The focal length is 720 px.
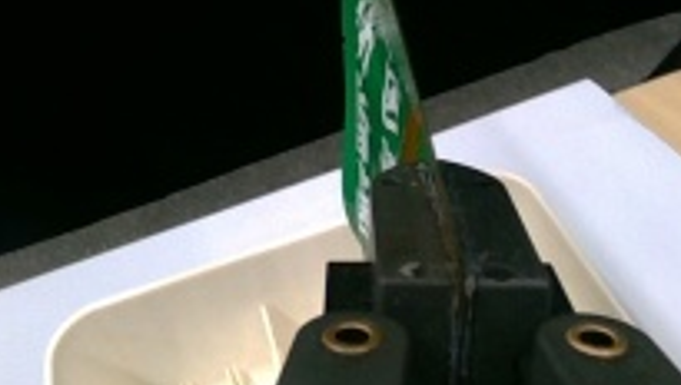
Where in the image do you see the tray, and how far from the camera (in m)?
(187, 350), 0.372 m

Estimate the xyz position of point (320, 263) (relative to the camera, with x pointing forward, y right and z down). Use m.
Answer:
(0.360, -0.010, 0.035)

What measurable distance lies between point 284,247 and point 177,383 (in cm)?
10.3

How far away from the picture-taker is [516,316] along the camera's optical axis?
77mm

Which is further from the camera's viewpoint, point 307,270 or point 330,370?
point 307,270

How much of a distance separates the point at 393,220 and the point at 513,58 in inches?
53.06

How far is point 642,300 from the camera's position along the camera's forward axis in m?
0.403

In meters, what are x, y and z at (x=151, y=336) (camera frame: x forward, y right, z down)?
(0.357, -0.092, 0.070)

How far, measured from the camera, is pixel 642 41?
1.589 m

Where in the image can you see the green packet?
(360, 18)

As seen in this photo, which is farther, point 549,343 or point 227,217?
point 227,217

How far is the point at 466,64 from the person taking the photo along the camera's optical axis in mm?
1347

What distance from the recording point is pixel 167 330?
0.357m

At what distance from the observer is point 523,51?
1.365 m

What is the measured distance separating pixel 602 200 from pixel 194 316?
266mm

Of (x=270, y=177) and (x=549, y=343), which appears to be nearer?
(x=549, y=343)

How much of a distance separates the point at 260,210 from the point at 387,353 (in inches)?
17.11

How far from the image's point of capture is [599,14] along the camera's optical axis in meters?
1.360

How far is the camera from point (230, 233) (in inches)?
19.17
